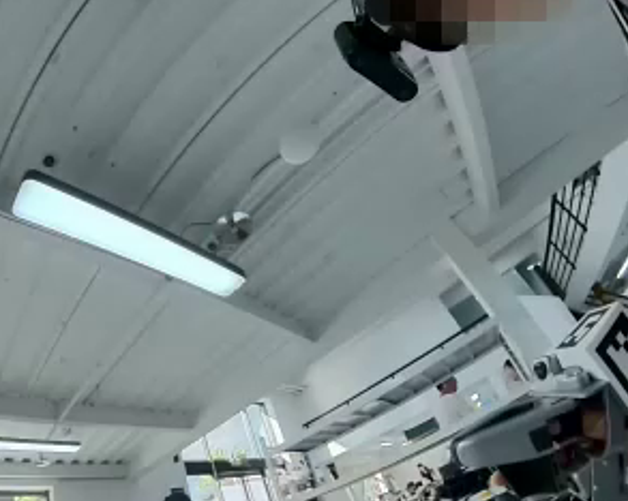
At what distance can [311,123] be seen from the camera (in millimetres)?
1793

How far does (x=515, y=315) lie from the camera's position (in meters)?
2.170

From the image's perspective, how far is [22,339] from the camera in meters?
1.708

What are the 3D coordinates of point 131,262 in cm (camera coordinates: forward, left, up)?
(155.3, 93.6, -1.6)

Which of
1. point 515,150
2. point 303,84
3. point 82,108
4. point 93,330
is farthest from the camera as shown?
point 515,150

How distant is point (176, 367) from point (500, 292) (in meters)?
2.834

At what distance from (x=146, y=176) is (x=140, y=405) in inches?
103.49

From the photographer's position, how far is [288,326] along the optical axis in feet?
8.972

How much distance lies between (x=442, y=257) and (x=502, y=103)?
129.2 cm

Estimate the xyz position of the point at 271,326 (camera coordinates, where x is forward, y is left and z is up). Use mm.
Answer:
(2543, 342, -602)

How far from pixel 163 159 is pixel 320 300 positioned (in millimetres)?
1837

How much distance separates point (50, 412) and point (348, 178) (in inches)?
124.41

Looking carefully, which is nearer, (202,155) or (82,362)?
(202,155)

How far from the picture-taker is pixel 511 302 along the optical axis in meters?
2.242

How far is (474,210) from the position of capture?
2815 mm

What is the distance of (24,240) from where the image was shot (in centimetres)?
139.3

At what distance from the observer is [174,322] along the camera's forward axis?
2.326 metres

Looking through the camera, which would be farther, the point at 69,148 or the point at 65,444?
the point at 65,444

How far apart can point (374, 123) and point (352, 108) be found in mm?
181

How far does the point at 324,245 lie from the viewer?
2472 millimetres

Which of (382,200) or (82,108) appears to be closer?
(82,108)

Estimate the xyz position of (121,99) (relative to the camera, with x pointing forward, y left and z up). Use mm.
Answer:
(1302, 795, 712)

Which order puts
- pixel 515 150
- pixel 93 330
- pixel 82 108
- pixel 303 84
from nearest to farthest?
1. pixel 82 108
2. pixel 303 84
3. pixel 93 330
4. pixel 515 150
